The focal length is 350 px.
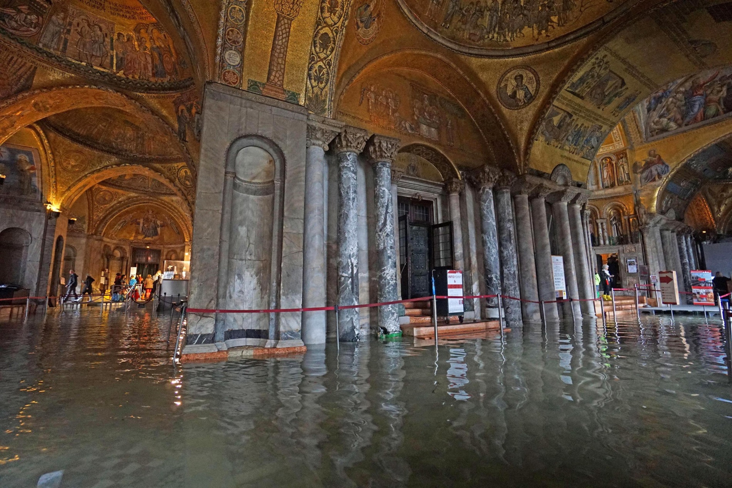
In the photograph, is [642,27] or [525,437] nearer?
[525,437]

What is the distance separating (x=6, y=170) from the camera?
1495 cm

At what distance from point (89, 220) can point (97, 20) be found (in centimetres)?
1559

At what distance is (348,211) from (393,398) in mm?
5614

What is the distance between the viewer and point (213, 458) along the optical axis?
6.21 ft

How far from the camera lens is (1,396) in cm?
302

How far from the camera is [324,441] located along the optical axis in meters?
2.09

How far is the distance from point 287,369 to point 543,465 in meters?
3.25

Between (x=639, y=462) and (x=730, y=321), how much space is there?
2.73 meters

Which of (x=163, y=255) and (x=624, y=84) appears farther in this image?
(x=163, y=255)

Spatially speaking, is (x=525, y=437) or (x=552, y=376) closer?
(x=525, y=437)

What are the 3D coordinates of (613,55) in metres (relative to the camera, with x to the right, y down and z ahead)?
(7.61, -5.78, 10.59)

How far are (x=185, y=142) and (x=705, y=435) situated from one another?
13701mm

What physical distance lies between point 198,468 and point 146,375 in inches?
105

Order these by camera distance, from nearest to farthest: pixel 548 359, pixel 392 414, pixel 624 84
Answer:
pixel 392 414 → pixel 548 359 → pixel 624 84

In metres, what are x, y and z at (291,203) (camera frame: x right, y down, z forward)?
(-1.44, -0.79, 6.65)

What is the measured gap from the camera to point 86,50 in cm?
1108

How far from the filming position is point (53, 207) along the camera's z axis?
16266mm

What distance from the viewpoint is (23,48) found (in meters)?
10.3

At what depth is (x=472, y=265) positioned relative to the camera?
1099cm

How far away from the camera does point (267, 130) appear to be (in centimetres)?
673

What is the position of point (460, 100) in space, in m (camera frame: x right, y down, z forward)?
(3.25, -4.92, 11.83)

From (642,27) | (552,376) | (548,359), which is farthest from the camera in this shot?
(642,27)
